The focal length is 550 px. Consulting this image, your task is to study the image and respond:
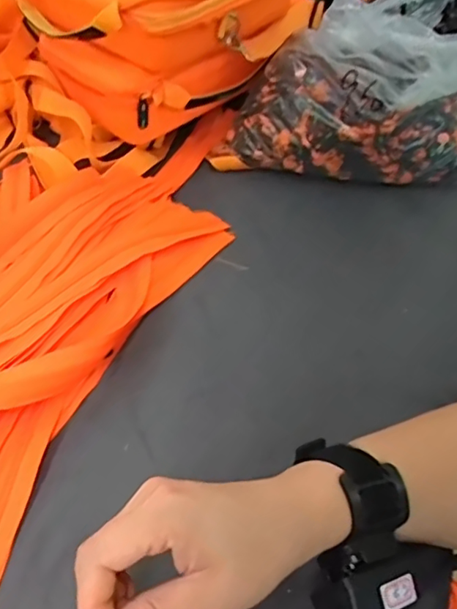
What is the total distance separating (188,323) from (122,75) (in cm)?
25.3

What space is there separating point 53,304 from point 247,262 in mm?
183

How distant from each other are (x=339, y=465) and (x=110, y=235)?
1.003 ft

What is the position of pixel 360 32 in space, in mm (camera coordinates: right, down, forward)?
(104, -216, 490)

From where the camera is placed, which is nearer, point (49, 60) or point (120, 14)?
point (120, 14)

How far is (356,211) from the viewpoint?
57.3 cm

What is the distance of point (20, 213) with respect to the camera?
516mm

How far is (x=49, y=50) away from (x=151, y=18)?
165 mm

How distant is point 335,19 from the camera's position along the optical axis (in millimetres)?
516

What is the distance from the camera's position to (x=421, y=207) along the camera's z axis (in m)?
0.586

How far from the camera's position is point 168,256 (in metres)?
0.496

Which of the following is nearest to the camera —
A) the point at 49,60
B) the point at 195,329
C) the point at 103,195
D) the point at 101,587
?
the point at 101,587

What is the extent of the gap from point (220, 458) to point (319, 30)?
390 mm

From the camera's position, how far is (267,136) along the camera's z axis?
1.876 ft

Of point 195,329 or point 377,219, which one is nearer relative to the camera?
point 195,329

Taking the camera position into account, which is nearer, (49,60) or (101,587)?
(101,587)

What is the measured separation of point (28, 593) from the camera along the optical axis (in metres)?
0.319

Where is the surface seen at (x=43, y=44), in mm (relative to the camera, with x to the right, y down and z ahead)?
(-196, -271, 601)

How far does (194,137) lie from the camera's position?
63.1cm

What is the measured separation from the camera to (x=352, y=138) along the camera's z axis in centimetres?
53.9

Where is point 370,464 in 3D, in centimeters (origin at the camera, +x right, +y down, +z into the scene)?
(7.8, 8.9, 30.5)

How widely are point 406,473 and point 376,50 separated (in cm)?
34.5

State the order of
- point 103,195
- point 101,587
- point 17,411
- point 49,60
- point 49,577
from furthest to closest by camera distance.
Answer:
point 49,60 > point 103,195 > point 17,411 > point 49,577 > point 101,587
